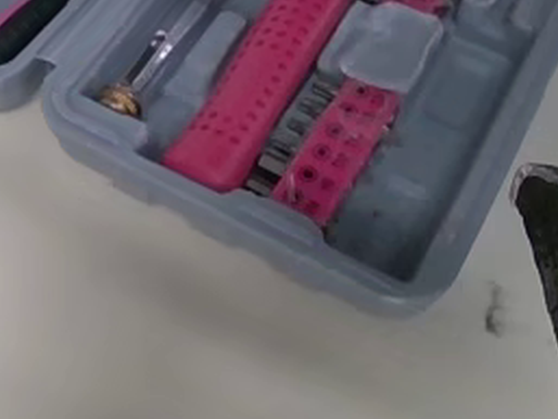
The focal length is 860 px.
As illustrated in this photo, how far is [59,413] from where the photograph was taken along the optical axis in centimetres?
20.8

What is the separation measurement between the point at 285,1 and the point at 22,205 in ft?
0.327

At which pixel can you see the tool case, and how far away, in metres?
(498, 111), 0.247 metres

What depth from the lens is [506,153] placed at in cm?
24.1

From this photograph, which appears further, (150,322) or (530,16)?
(530,16)

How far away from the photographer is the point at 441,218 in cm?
23.4

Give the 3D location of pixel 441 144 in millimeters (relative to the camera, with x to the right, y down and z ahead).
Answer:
(46, -19, 248)

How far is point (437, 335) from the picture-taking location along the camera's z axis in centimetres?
22.6

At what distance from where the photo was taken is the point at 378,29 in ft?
0.840

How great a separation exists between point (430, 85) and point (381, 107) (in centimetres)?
2.2

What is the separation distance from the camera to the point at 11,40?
0.248 meters

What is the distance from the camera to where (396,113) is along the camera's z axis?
0.804 ft

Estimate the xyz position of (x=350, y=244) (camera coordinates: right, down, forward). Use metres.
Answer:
(0.019, 0.009, 0.232)

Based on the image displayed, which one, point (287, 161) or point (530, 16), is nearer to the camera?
point (287, 161)

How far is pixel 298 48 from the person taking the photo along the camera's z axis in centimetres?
24.9

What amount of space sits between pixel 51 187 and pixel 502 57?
0.458 feet

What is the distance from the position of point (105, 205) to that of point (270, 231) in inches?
1.96
